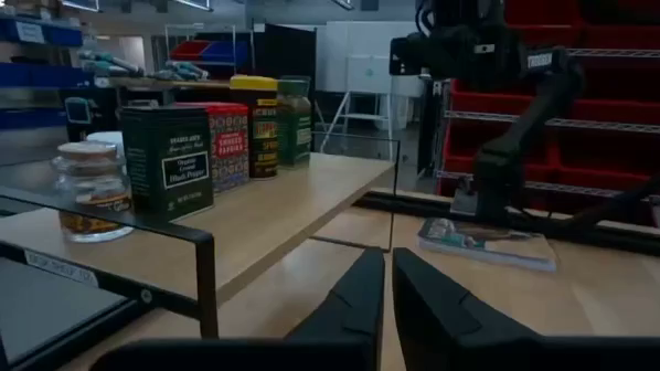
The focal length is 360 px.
How far ahead of your fingertips is the small brownish jar located at column 91, row 190, counting only the way the gripper faces? I need it in centimetres.
approx. 11.9 centimeters

Tell me which way, left or right, the TCP should go for the small brownish jar located at column 91, row 190.
left

